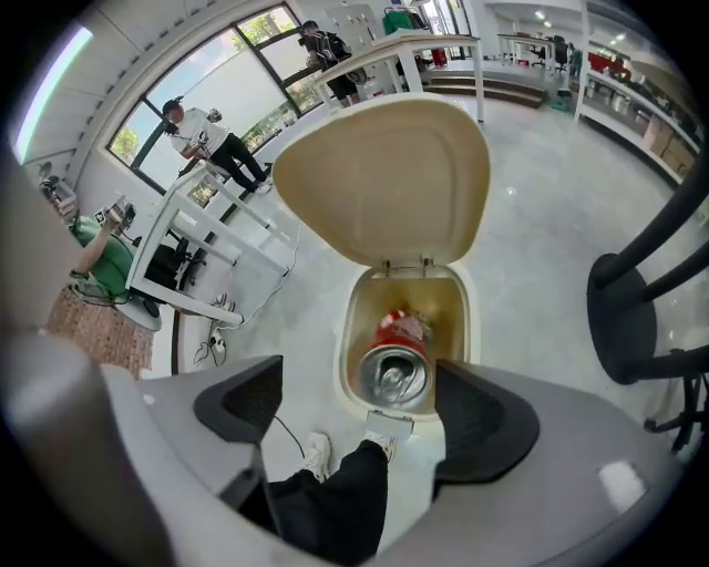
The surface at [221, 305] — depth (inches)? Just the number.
47.0
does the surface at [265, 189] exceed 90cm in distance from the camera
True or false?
true
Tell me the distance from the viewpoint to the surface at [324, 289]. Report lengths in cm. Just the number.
86.5
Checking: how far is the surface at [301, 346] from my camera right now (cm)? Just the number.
78.3
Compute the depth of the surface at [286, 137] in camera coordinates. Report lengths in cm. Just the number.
208.2
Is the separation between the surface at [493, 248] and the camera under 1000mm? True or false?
true
